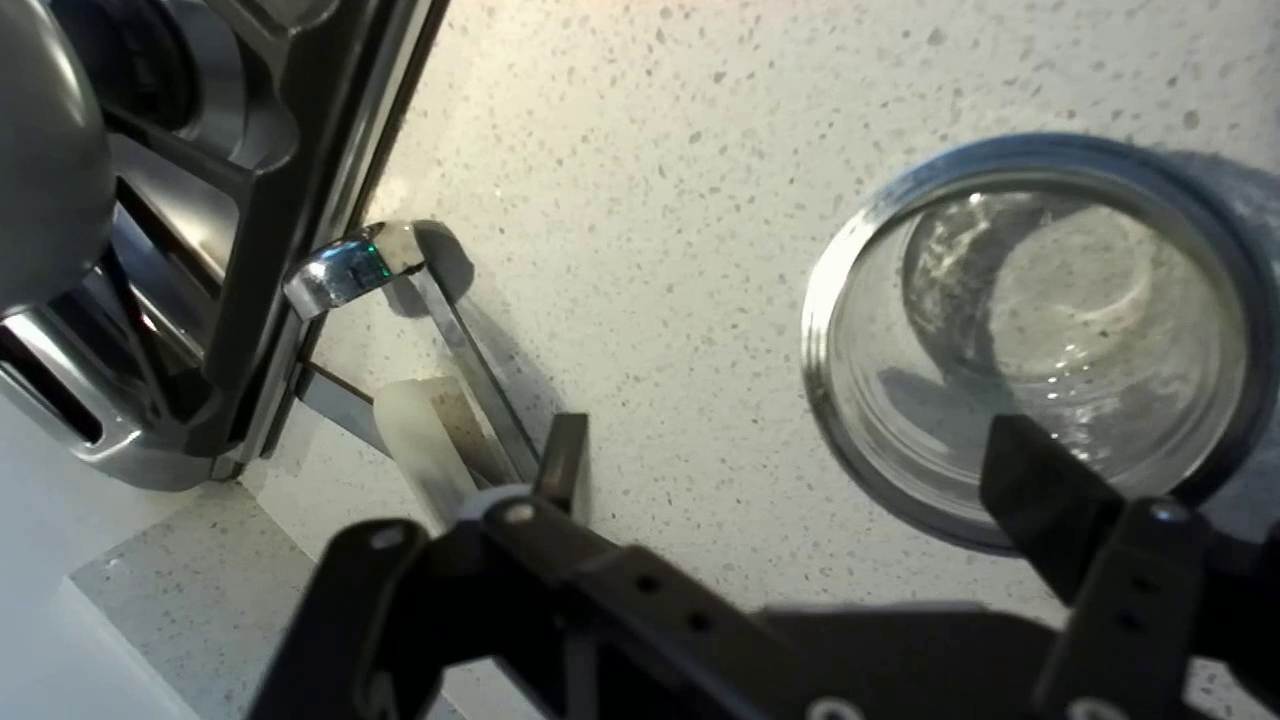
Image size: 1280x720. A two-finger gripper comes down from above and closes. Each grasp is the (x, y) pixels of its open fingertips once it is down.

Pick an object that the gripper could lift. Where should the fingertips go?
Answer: [[344, 211], [401, 306]]

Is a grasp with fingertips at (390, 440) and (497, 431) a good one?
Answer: Yes

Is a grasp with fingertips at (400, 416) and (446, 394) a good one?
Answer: No

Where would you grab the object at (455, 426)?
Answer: [[407, 356], [481, 506]]

